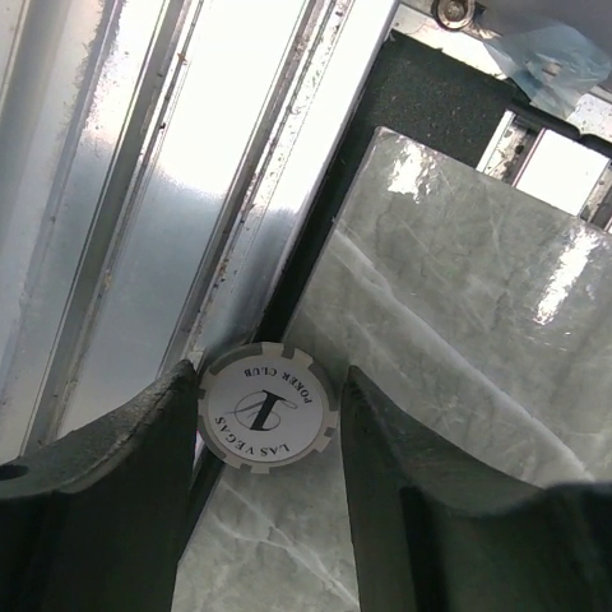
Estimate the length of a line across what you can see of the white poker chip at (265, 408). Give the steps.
Real size: about 3.5 cm
Edges: (239, 348), (289, 463)
Apparent size = sqrt((289 - 239)^2 + (463 - 348)^2) = 125 px
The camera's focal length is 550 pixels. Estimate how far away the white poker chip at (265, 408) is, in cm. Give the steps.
Distance from the camera = focal length * real size / apparent size = 550 * 3.5 / 125 = 15.4 cm
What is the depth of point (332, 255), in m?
0.143
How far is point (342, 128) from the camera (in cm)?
13.3
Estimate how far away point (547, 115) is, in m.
0.150
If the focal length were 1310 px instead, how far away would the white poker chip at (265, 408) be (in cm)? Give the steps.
Distance from the camera = focal length * real size / apparent size = 1310 * 3.5 / 125 = 36.7 cm
